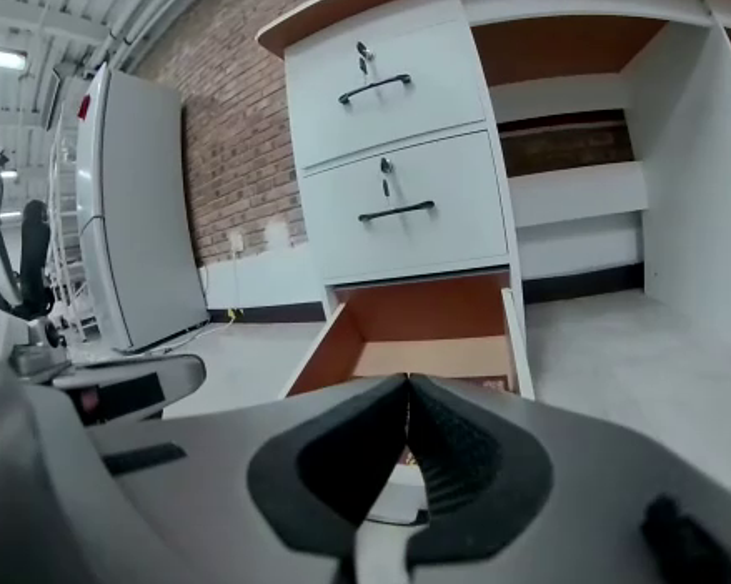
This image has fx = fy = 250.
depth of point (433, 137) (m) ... 0.294
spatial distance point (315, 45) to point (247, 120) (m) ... 1.033
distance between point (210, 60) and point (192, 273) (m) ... 1.342
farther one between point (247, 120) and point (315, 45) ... point (247, 120)
